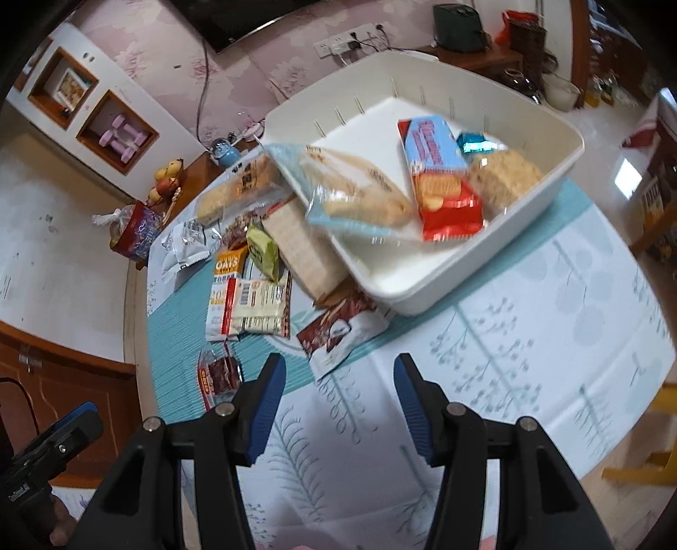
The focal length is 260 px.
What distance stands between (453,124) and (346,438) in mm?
387

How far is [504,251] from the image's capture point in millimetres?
201

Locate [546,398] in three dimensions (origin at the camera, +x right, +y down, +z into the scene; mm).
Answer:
(171, 88, 149)

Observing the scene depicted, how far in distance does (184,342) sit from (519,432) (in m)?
0.389

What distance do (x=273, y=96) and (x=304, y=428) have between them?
4.477 feet

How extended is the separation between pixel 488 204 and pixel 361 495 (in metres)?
0.274

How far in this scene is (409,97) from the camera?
30.6 centimetres

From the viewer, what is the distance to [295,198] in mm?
265

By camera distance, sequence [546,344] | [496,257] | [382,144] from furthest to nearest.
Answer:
[382,144] > [496,257] > [546,344]

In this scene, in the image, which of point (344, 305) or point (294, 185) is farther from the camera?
point (344, 305)

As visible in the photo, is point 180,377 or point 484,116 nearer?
point 484,116

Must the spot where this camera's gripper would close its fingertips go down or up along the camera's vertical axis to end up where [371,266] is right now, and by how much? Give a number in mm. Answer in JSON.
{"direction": "up", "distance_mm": 61}

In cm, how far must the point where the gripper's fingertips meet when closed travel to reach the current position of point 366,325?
9.1

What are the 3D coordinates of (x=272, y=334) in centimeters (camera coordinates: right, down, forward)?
(-7.0, 4.4, 26.2)

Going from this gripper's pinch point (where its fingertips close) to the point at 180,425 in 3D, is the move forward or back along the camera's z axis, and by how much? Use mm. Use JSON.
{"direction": "back", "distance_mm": 59}

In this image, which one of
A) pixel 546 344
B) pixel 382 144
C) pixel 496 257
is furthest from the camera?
pixel 382 144

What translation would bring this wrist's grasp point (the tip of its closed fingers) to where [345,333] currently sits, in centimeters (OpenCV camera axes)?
(0.5, -0.1, 9.2)

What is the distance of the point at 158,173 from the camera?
89.3cm

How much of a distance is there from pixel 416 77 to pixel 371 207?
258 mm

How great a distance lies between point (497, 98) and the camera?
17.6 cm

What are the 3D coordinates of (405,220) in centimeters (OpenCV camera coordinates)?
(6.2, -6.5, 22.7)

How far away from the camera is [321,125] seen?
32.6 centimetres

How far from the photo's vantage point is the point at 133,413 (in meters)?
1.245

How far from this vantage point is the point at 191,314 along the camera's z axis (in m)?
0.334

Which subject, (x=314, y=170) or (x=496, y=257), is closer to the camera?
(x=314, y=170)

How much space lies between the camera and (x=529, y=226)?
0.644 ft

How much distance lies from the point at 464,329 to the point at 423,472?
12.8cm
